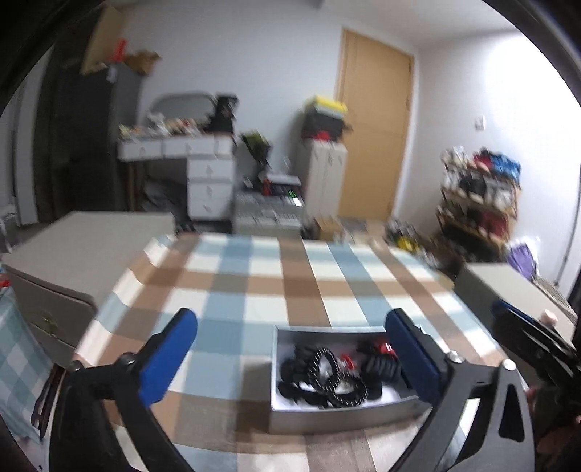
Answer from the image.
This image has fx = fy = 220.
- lens-to-checked table near (254, 290) distance (cm): 37.4
- straight-line distance the grey box near (326, 417) to the checked table near (254, 290) (cm): 25.8
- less depth (the point at (395, 138) vs the grey box near (326, 417)): grey box near (326, 417)
